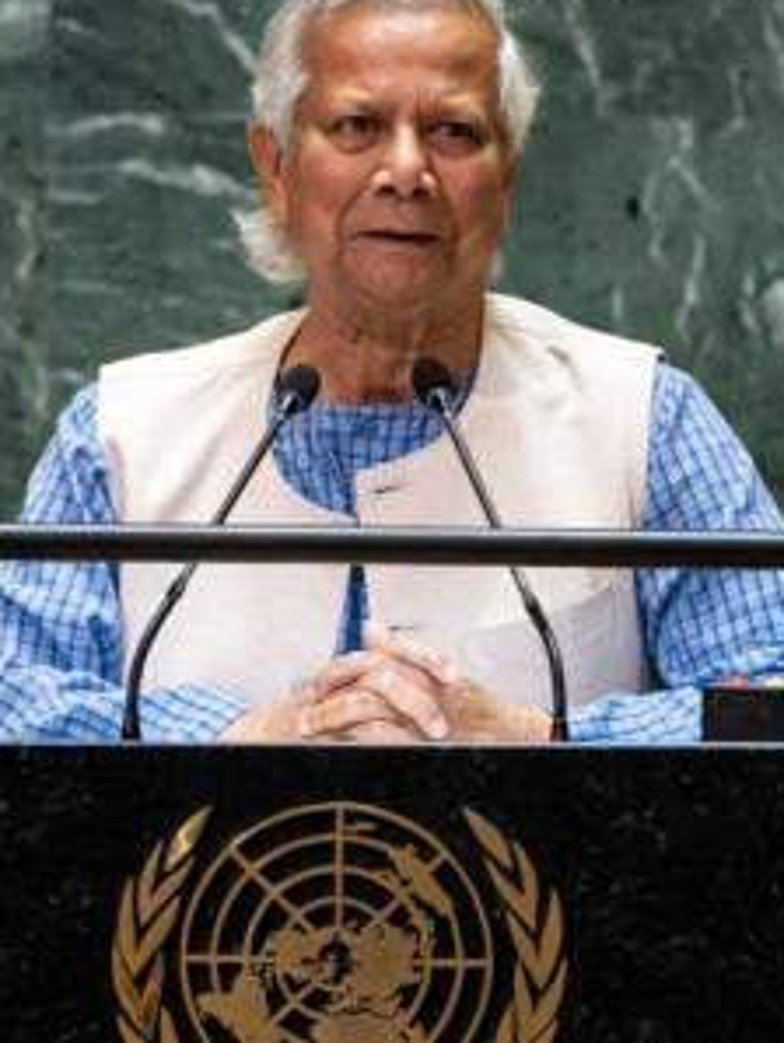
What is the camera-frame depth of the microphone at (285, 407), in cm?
657.0
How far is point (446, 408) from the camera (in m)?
6.812
